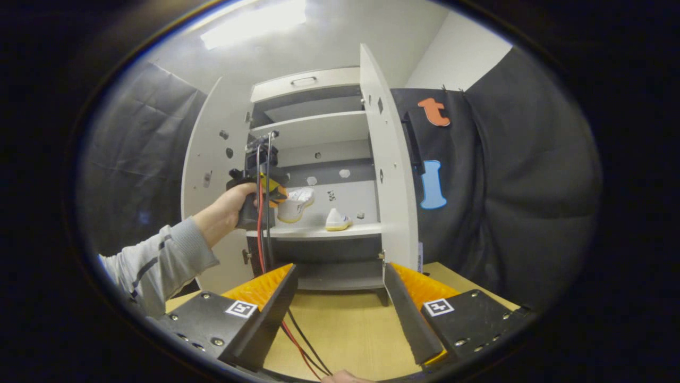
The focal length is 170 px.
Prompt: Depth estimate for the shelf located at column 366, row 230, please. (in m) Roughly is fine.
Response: 0.50 m

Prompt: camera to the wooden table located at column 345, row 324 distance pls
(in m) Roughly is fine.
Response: 0.38 m

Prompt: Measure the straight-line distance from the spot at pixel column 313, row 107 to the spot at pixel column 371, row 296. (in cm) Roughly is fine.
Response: 98 cm

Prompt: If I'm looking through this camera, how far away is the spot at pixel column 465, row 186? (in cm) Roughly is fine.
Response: 83 cm

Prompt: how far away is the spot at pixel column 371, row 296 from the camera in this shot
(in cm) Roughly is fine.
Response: 55 cm

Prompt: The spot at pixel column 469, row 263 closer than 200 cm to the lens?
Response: Yes

